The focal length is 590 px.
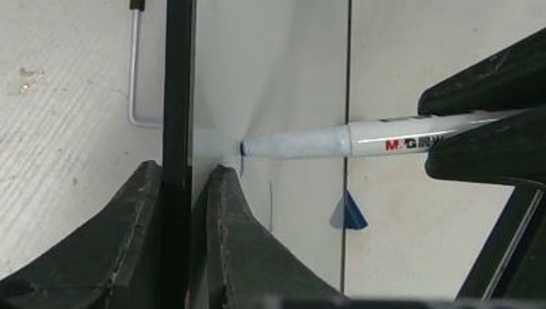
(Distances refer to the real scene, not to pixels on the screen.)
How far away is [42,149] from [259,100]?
241 millimetres

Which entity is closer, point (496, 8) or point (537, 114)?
point (537, 114)

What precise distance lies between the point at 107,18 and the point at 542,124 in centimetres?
30.4

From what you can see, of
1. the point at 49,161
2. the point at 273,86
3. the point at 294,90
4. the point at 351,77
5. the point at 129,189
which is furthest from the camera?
the point at 351,77

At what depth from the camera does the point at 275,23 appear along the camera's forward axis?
195 millimetres

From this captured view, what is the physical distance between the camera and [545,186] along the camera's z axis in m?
0.162

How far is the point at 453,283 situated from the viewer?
46.8 cm

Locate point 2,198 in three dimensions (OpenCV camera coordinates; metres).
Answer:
(-0.176, 0.029, 0.365)

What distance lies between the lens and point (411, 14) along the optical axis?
1.462 feet

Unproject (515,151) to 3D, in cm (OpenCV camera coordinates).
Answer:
(5.8, -0.1, 14.9)

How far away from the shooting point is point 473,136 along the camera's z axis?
154mm

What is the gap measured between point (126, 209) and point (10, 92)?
29.6 centimetres

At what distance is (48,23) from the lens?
36.7cm

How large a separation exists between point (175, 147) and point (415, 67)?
35.3 cm

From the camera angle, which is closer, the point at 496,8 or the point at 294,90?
the point at 294,90

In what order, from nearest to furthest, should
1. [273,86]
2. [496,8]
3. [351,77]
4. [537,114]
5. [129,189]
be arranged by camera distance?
[129,189], [537,114], [273,86], [351,77], [496,8]

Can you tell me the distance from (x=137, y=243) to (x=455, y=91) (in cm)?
10.1

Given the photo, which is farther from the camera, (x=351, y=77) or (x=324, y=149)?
(x=351, y=77)

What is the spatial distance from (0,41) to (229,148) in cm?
27.4

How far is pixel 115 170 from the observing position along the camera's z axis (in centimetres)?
38.6

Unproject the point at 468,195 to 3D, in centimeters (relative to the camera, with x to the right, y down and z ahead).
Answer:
(14.6, 3.0, 46.8)

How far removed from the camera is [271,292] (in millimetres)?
76

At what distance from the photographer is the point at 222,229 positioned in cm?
10.0
